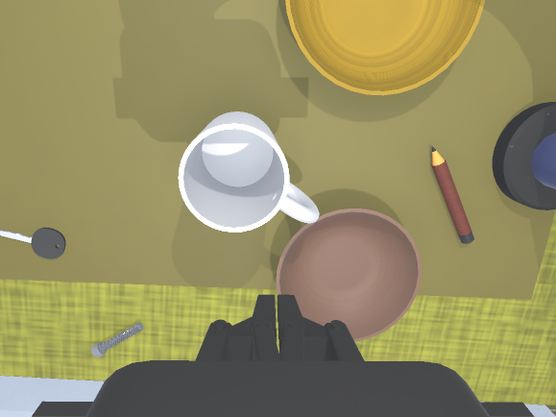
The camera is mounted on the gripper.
What's the camera depth reading for the marker at (451, 198)?
Options: 30.4 inches | 14.5 inches

14.5 inches

Camera distance of the key at (41, 241)?
Options: 22.1 inches | 9.2 inches | 5.9 inches | 14.2 inches

14.2 inches

Tell me how far into the scene the spot at (50, 125) sits, measured from the camera.
Options: 13.3 inches | 7.0 inches | 25.1 inches | 3.7 inches

13.3 inches

What's the distance from my viewpoint to the mug at (239, 176)?
Options: 14.0 inches | 7.1 inches | 3.6 inches | 1.8 inches

14.0 inches

Distance of the bolt at (115, 340) from the lens?
Options: 15.2 inches | 3.9 inches | 6.1 inches | 9.6 inches

15.2 inches

Tell me the distance between the bowl at (351, 271) and the mug at (239, 176).
Options: 10.9 inches | 5.3 inches | 22.3 inches

5.3 inches

What's the range from the camera to the spot at (25, 186)?
Options: 13.8 inches | 19.8 inches

13.8 inches

